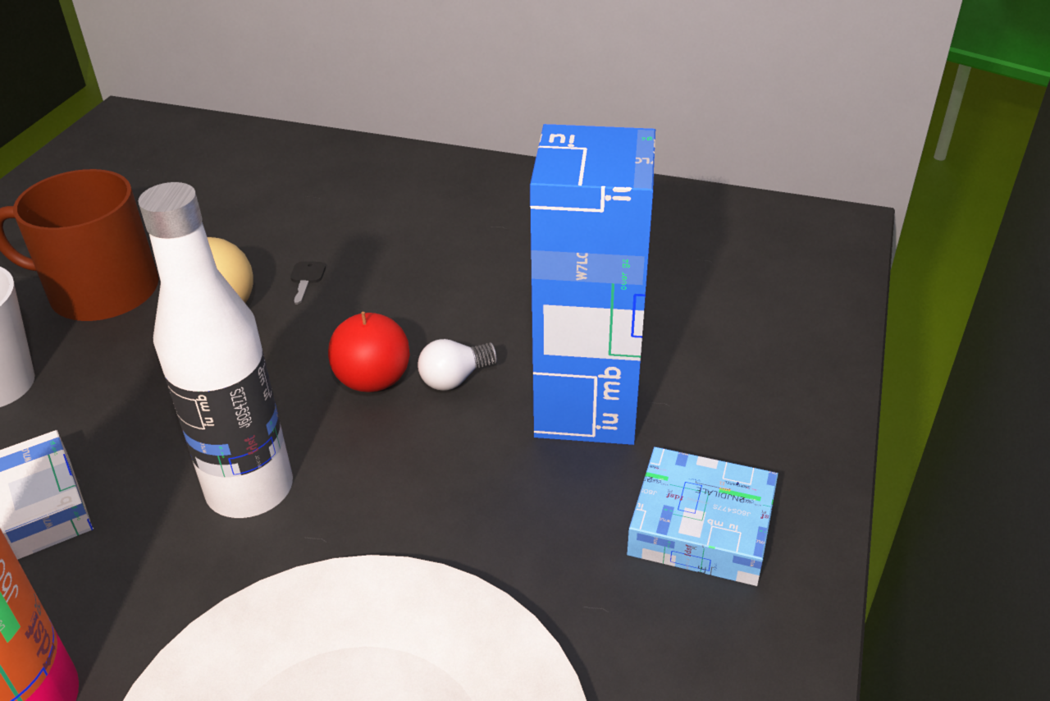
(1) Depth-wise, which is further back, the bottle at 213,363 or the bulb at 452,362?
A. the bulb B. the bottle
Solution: A
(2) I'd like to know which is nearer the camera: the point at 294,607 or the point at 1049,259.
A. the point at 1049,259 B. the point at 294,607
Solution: B
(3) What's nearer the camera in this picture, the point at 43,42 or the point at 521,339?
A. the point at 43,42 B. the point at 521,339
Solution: B
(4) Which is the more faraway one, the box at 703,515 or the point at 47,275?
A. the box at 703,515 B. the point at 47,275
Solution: B
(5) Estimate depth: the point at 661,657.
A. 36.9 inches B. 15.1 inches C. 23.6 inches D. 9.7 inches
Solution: C
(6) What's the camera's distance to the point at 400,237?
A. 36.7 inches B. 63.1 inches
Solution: A
